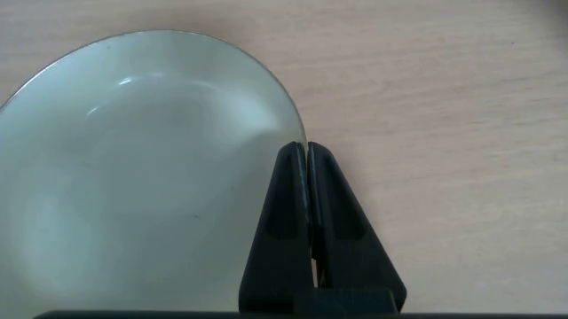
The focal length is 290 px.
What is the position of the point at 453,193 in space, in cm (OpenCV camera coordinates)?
(7.5, 1.5, 12.8)

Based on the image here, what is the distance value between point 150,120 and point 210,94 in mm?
34

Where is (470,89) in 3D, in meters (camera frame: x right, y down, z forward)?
(0.092, -0.035, 0.141)

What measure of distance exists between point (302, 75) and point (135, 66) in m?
0.087

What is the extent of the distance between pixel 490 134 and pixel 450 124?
0.061ft

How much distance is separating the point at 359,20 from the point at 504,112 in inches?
3.39

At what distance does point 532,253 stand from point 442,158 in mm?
51

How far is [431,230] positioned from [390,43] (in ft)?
0.317

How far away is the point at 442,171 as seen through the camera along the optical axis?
0.131m

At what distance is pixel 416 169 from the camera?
0.432ft

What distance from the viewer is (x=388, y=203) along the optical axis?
0.421 feet

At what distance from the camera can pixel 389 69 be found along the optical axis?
0.148 metres

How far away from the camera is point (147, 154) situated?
0.471 feet

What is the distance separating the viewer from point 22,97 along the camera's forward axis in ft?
0.451

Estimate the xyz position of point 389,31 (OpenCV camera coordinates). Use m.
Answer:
(0.057, -0.069, 0.155)

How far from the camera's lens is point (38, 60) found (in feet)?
0.539

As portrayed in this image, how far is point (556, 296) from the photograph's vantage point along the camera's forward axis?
4.47 inches

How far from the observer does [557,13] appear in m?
0.150
